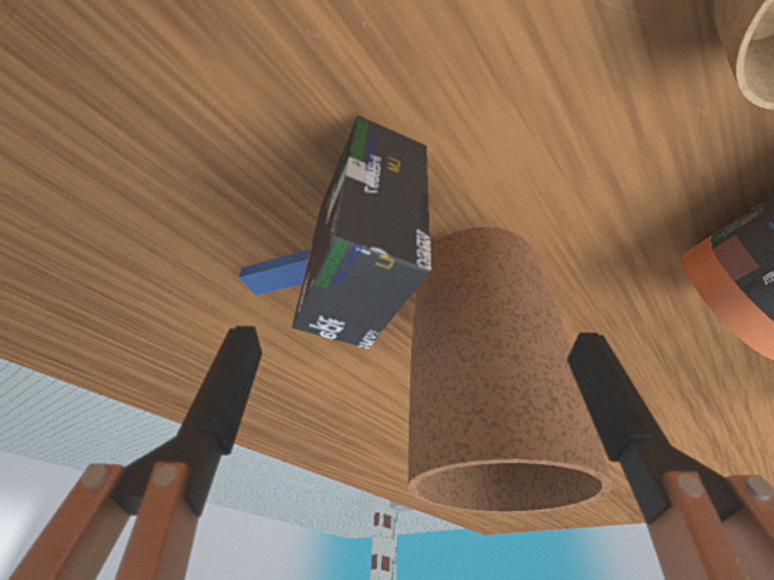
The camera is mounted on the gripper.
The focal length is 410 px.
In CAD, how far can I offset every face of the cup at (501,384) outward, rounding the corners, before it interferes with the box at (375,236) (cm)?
2.8 cm
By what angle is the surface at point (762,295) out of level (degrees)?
53 deg
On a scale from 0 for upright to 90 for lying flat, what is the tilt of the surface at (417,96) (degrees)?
90 deg
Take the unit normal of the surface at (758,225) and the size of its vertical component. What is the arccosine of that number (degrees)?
76 deg
